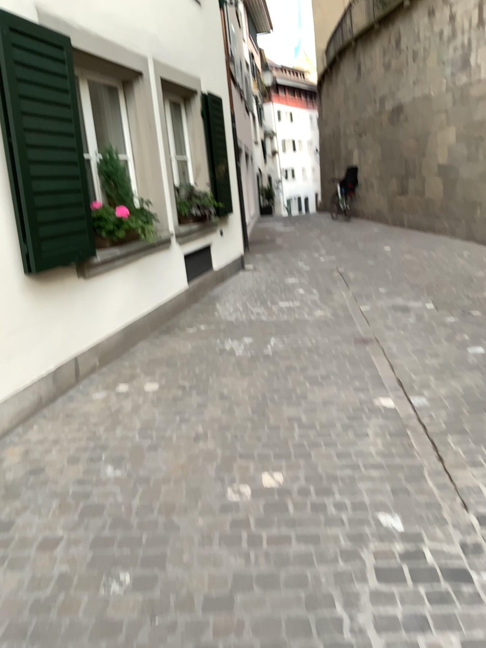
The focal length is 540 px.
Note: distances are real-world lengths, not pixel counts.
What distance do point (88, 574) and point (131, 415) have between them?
4.61ft

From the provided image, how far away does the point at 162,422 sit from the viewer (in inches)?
129

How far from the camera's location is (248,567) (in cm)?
206

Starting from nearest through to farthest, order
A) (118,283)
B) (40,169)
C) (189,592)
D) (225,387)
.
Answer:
(189,592), (40,169), (225,387), (118,283)

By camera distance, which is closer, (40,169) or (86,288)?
(40,169)

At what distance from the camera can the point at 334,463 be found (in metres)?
2.75

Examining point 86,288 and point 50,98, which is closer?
point 50,98

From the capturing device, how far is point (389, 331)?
4777 millimetres

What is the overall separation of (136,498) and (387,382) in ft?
6.45

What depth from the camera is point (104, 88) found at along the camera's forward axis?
15.9 feet

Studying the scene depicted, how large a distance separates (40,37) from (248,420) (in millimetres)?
2668

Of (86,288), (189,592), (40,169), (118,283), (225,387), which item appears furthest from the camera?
(118,283)

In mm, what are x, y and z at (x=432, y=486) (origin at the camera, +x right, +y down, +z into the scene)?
(870, 755, 2508)

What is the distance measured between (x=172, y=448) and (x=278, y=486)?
691 mm

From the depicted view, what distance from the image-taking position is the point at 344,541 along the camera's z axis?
2.17m

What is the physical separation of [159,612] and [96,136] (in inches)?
156

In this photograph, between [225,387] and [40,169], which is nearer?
[40,169]

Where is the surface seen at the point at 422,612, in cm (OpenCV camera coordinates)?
(60, 97, 182)

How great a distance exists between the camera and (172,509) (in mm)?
2422

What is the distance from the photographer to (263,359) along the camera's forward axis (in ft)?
14.1

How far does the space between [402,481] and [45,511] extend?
165cm

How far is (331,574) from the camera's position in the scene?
2.00 m

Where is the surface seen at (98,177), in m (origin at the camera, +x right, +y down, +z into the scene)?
(-1.24, -1.24, 4.65)
